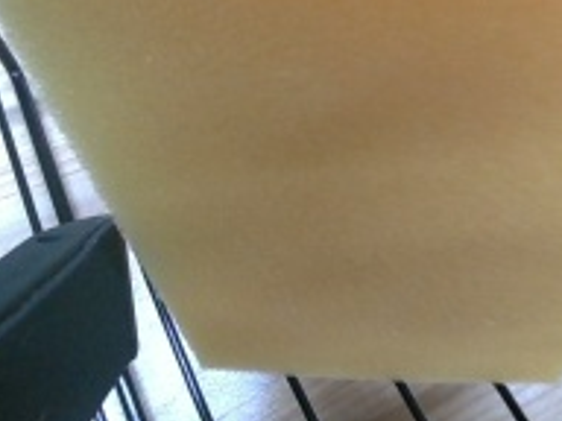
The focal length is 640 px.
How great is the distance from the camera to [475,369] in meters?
0.105

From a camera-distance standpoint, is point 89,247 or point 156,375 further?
point 156,375

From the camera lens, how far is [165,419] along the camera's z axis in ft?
0.516

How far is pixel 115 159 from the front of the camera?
2.26 inches

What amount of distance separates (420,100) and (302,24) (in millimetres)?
10

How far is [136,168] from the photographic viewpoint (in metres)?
0.058

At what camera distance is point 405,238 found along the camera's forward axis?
0.204ft

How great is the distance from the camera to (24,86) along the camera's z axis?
20.9 centimetres

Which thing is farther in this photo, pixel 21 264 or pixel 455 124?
pixel 21 264

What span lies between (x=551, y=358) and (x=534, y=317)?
1.5 cm

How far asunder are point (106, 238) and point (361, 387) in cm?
8.9

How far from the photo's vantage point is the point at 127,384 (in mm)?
161

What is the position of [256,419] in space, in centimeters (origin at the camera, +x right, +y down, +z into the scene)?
(-0.5, 5.0, 15.5)

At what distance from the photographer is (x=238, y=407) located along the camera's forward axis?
0.157 m

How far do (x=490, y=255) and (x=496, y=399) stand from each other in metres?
0.103

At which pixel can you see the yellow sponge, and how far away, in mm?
(449, 100), 45 mm

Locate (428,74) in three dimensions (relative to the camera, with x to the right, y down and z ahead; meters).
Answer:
(0.010, -0.009, 0.043)
